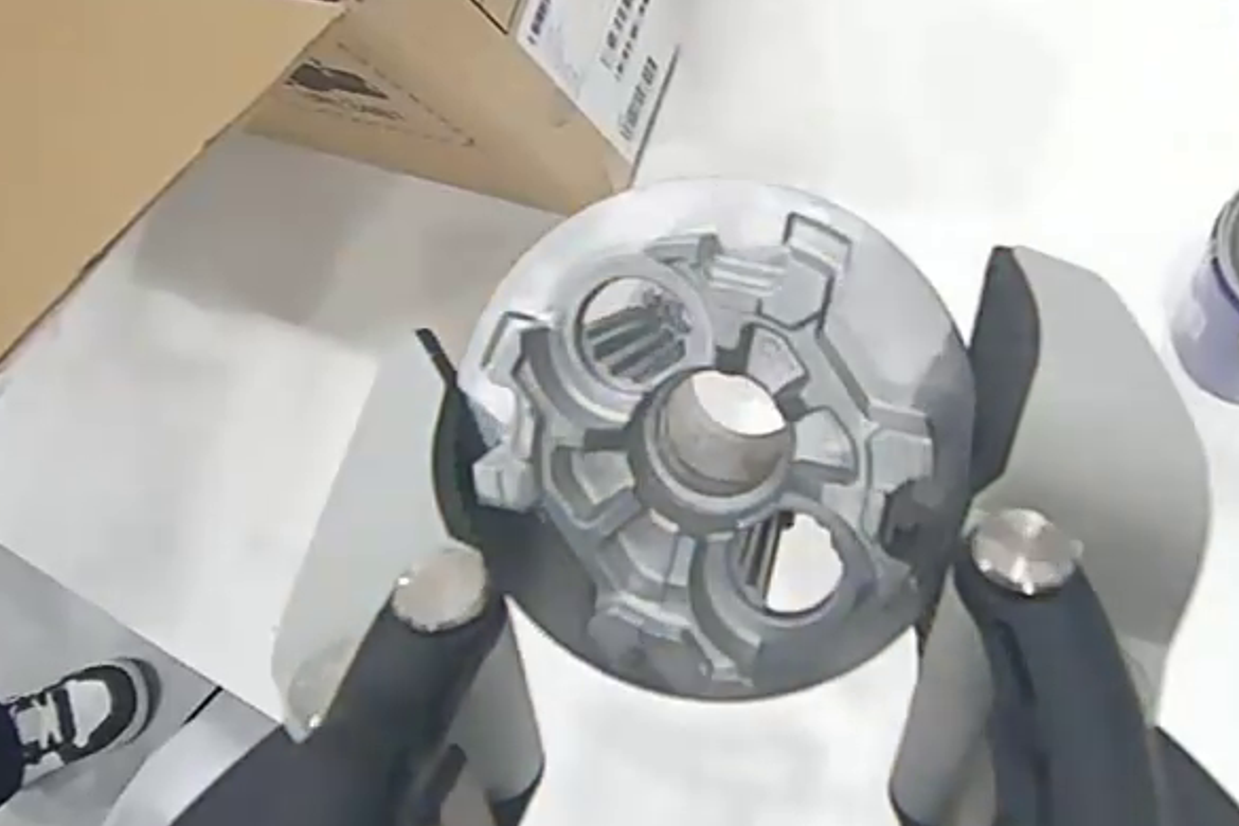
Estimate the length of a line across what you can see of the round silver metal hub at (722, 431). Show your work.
Physical size ≈ 5.3 cm
Edge pixels: (689, 183), (759, 695)
Size in the image = √((759 - 689)² + (695 - 183)²) = 517 px
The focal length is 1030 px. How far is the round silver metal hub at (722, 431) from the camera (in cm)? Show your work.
Depth = focal length · physical size / size in the image = 1030 · 5.3 / 517 = 10.6 cm
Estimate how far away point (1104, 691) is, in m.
0.075
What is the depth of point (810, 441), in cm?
10.3
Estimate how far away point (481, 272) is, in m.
0.415
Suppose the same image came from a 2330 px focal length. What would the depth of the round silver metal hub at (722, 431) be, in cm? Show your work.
Depth = focal length · physical size / size in the image = 2330 · 5.3 / 517 = 23.9 cm
